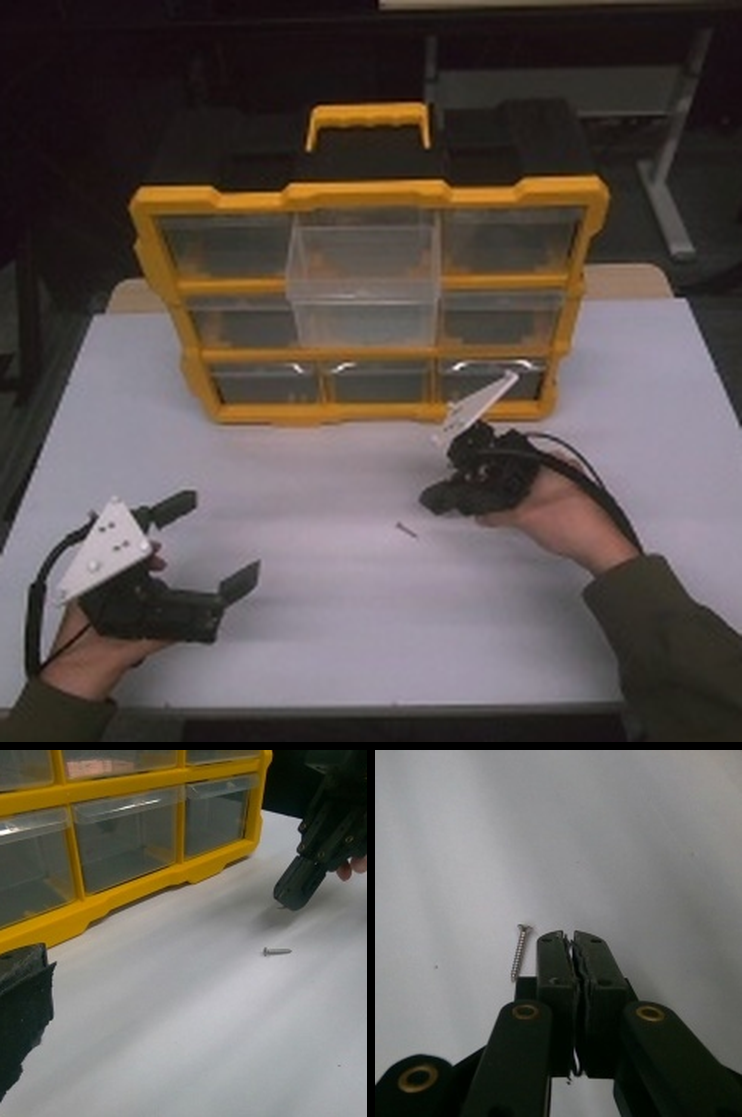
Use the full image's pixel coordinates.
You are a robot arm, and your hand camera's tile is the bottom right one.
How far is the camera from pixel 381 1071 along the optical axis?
129 mm

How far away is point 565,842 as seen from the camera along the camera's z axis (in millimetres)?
161

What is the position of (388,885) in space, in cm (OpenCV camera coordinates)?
(-8.4, -2.4, 15.8)

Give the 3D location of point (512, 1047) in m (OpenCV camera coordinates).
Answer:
(-0.008, 0.020, 0.058)

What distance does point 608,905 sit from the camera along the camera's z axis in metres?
0.15

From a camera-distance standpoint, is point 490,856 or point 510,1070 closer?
point 510,1070

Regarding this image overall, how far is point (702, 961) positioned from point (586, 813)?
0.09 m

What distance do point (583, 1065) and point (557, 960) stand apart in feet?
0.09

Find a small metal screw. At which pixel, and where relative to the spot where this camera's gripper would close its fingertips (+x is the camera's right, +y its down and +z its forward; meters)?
(518, 952), offset (-0.018, 0.002, 0.029)

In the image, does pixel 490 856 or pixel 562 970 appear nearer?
pixel 562 970

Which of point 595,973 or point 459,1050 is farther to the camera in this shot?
point 459,1050

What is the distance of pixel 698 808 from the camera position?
16.4 cm

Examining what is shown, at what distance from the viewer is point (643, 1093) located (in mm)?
61

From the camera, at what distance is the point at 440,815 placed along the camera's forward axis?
17.1 cm

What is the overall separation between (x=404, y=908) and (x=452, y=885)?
2.5 cm

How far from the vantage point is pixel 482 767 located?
181mm

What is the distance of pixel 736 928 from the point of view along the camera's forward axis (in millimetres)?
143

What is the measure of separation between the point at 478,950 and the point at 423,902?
0.125 feet
